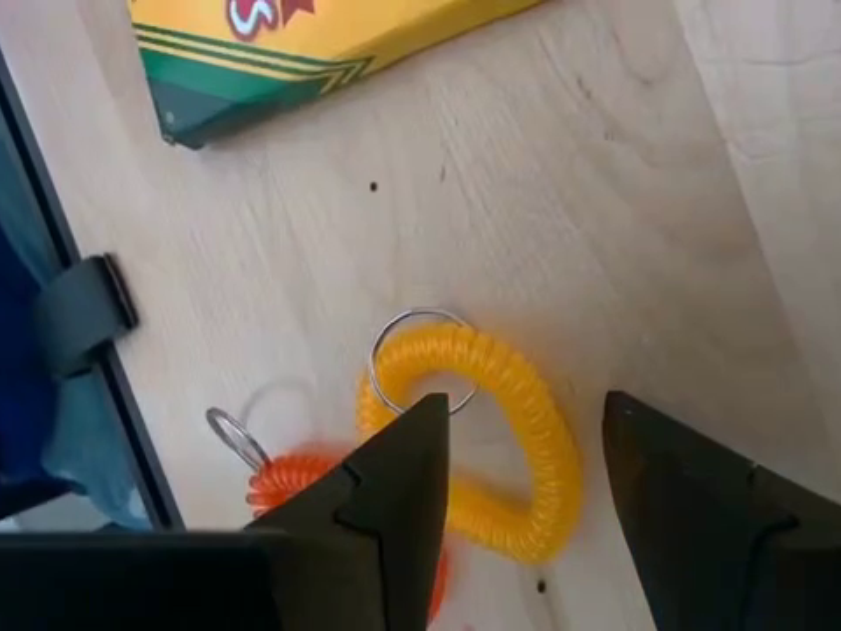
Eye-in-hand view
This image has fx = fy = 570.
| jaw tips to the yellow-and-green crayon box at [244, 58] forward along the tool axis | 3.1 cm. |
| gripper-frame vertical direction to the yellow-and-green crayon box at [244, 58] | Up. |
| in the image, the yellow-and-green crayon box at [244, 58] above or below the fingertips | Above. |
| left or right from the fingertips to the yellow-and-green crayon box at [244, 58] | Left. |
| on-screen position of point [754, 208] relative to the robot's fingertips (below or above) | Above. |
